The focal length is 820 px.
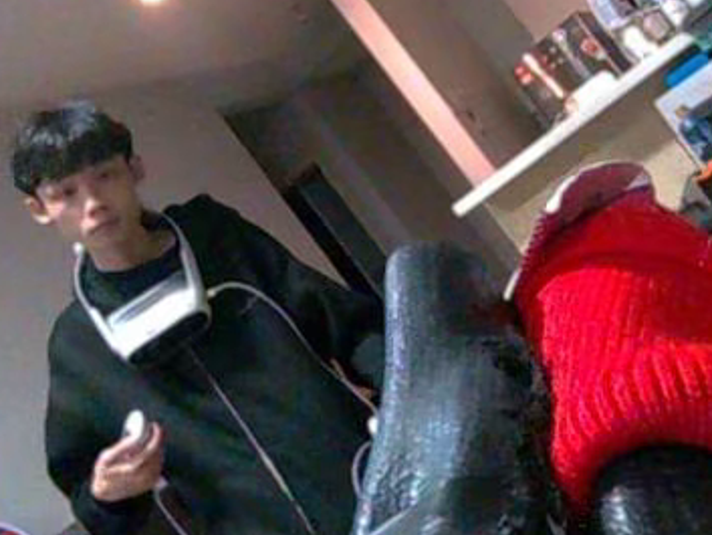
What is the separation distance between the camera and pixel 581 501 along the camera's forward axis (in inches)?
2.37

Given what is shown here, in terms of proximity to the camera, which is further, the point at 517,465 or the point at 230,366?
the point at 230,366

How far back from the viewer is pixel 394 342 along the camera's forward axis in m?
0.073

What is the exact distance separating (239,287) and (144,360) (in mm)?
172

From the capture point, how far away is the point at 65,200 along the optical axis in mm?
1178

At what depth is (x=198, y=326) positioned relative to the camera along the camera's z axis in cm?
124.7

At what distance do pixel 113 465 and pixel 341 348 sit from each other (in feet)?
1.277

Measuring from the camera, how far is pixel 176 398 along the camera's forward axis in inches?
49.34

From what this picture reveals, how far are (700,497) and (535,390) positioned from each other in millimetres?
14

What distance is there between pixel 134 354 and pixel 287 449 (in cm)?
26.1

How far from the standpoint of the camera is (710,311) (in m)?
0.076

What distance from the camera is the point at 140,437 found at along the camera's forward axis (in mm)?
1079

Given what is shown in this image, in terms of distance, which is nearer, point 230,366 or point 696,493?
point 696,493

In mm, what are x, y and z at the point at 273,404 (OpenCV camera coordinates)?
(-121, 203, 1253)

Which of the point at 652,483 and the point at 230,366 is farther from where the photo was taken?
the point at 230,366

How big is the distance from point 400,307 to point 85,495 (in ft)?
4.146

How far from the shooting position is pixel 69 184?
3.822ft

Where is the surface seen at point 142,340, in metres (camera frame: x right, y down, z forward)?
(-0.302, 0.101, 1.208)

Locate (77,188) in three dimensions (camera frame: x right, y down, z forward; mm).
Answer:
(-384, -112, 1168)

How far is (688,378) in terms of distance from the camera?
0.059 meters

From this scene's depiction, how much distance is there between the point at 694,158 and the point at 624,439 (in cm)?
158.2
